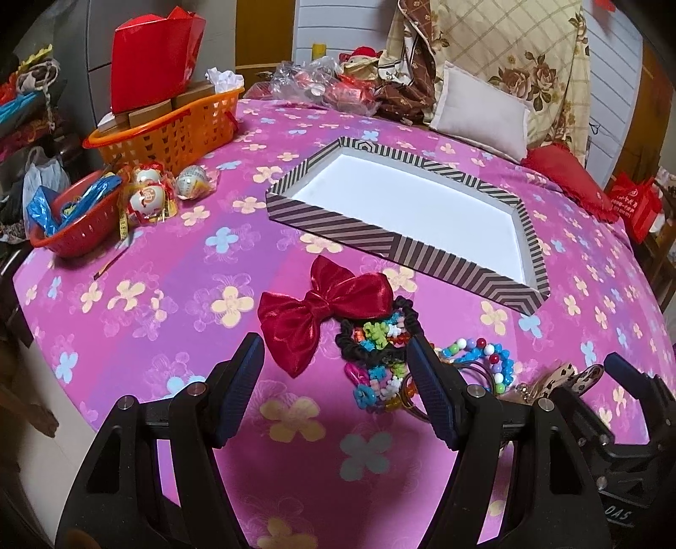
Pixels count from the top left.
Prompt: Would the surface at [288, 55] be more than 200cm from the camera in this shot?
Response: no

Prompt: Depth check: is the red bow at pixel [320, 313] in front of the surface at [163, 188] from the camera's point of view?
Response: yes

Prompt: Give me the range from the camera to the pink tablecloth at pixel [168, 296]. Answer in centimeters.
Response: 21.1cm

Prompt: Between the red bow at pixel [320, 313] and the pink tablecloth at pixel [168, 296], what's the distance (centimeters)?
Response: 14.7cm

